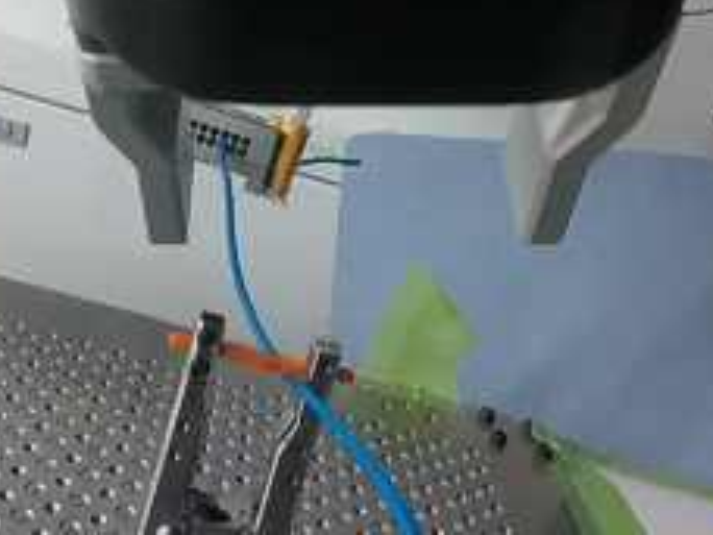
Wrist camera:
- object width the green tape near (x=423, y=339) (mm): 66
- the green tape near (x=423, y=339) depth estimate (mm): 641
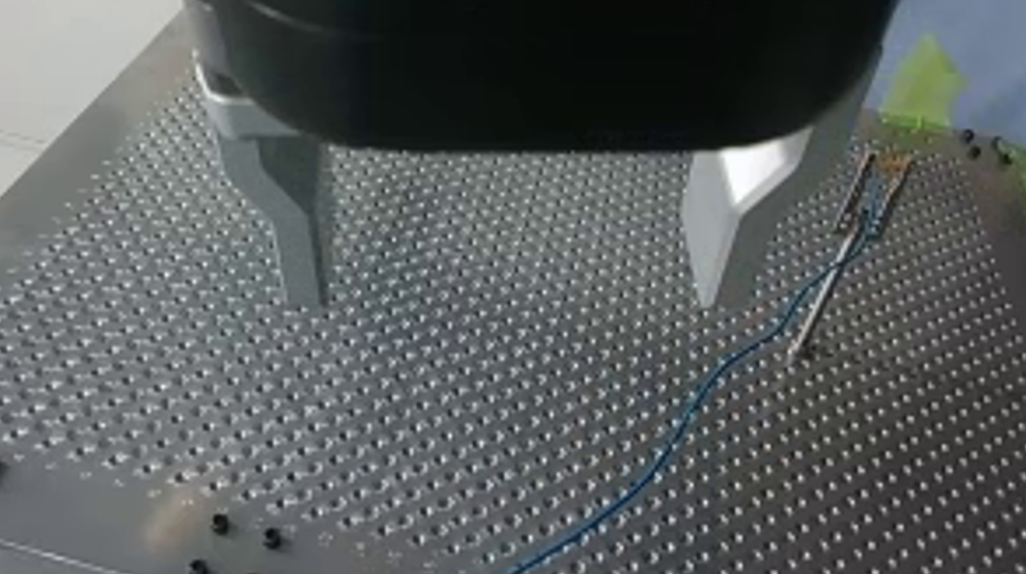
- the green tape near (x=929, y=82) depth estimate (mm): 1065
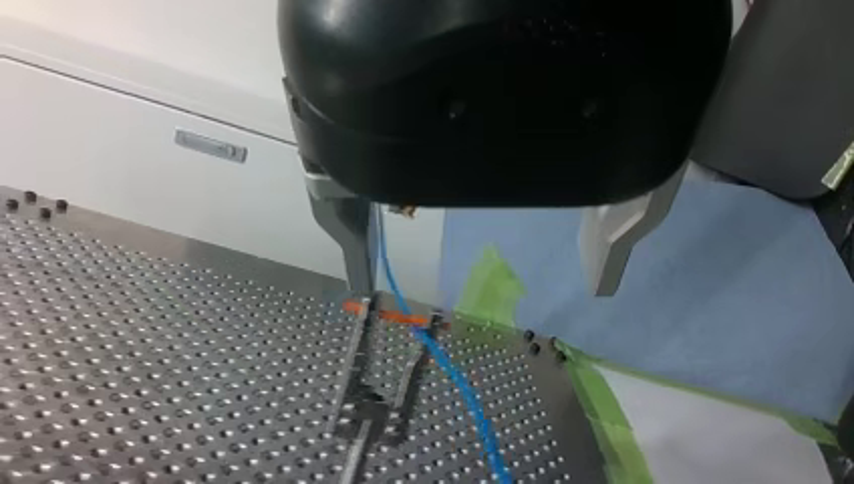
- the green tape near (x=494, y=291) depth estimate (mm): 688
